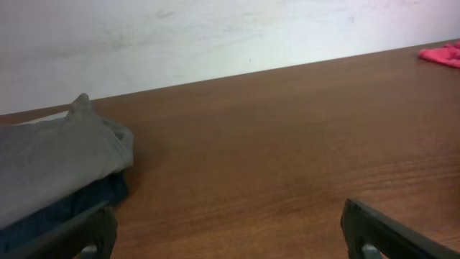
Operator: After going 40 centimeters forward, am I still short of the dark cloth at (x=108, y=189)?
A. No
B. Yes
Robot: A
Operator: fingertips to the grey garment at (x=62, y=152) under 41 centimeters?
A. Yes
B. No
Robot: A
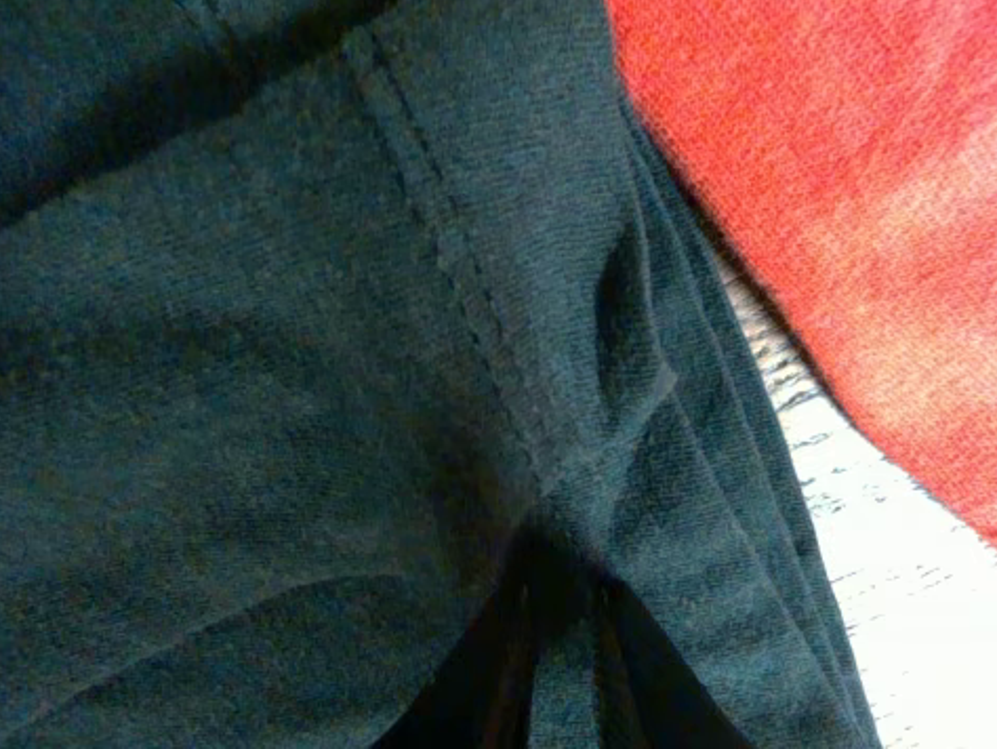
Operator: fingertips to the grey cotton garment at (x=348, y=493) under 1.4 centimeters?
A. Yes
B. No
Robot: B
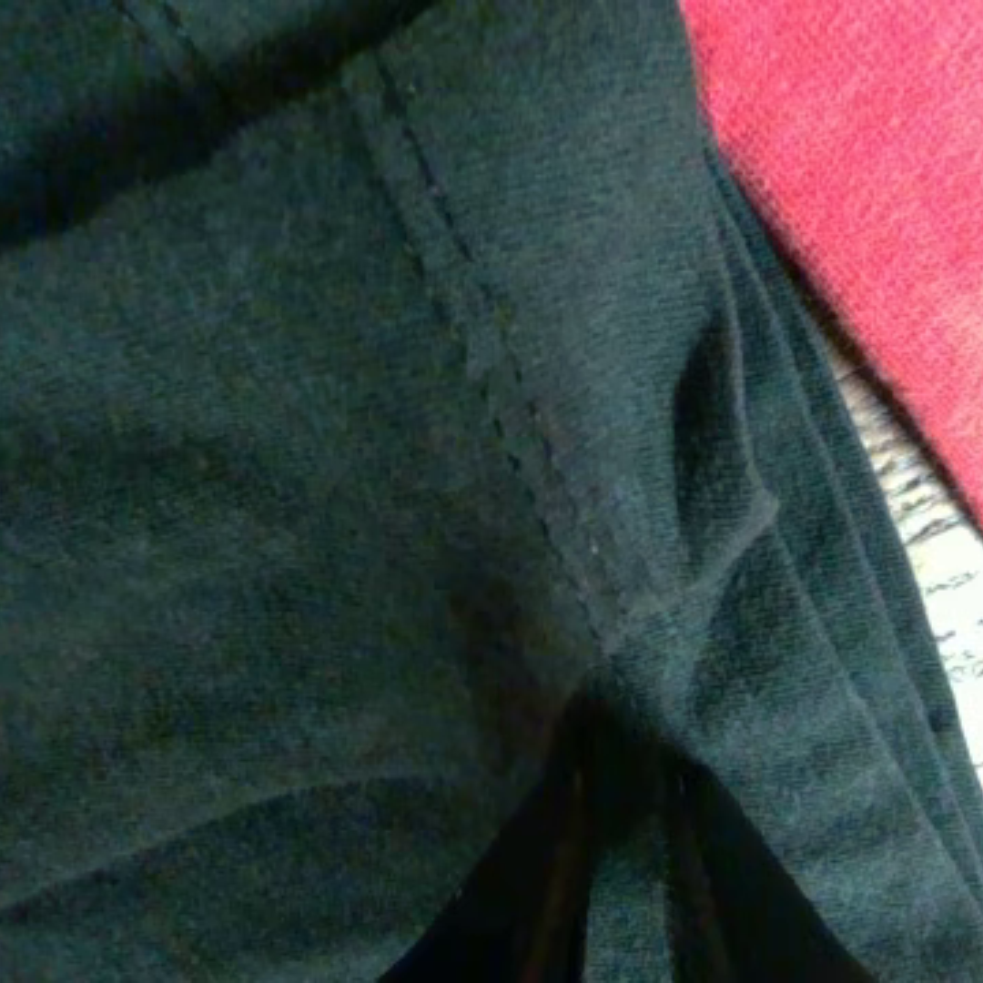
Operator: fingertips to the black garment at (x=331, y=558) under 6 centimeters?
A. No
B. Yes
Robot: B
